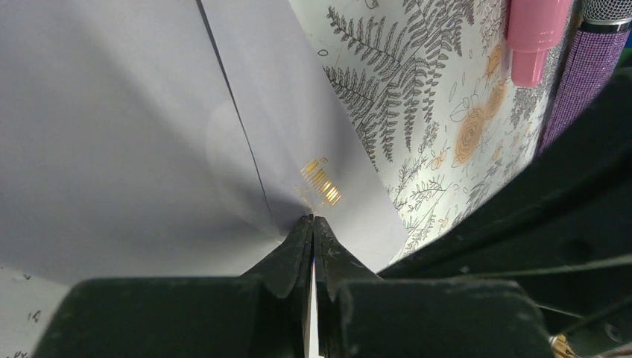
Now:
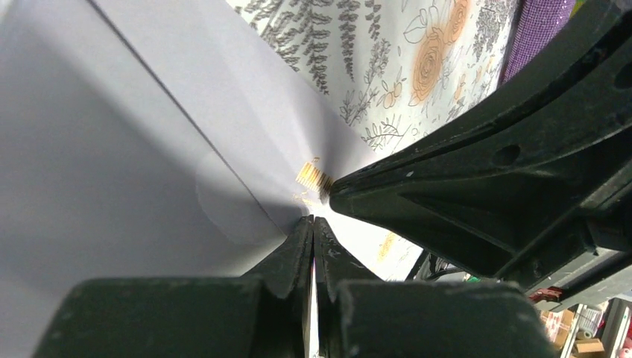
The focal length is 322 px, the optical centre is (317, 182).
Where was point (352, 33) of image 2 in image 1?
[412, 121]
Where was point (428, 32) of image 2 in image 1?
[469, 112]
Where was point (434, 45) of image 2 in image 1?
[474, 121]
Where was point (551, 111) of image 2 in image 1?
moved
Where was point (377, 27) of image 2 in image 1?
[430, 114]
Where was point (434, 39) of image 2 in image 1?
[474, 116]
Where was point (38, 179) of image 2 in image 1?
[240, 211]
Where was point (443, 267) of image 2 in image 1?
hidden
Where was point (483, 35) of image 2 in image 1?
[520, 108]
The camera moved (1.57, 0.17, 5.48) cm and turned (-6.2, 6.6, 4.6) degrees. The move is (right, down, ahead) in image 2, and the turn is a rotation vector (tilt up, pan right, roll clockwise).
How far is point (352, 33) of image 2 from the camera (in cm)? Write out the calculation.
Match in image 1: (412, 121)
Lens distortion: small
Corrected for the turn = (412, 121) rotated by (6.2, -6.6, -4.6) degrees = (368, 80)
Disparity in y = 80 - 33 = 47 px
Pixels from centre = 80 - 182 = -102 px
Depth = (focal length * move down - pixels from centre * move ahead) / disparity = (322 * 0.17 - (-102) * 5.48) / 47 = (54.74 - (-558.96)) / 47 = 613.7 / 47 = 13.1 cm
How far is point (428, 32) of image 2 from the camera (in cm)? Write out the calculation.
Match in image 1: (469, 112)
Lens distortion: small
Corrected for the turn = (469, 112) rotated by (6.2, -6.6, -4.6) degrees = (422, 68)
Disparity in y = 68 - 32 = 36 px
Pixels from centre = 68 - 182 = -114 px
Depth = (focal length * move down - pixels from centre * move ahead) / disparity = (322 * 0.17 - (-114) * 5.48) / 36 = (54.74 - (-624.72)) / 36 = 679.46 / 36 = 18.9 cm
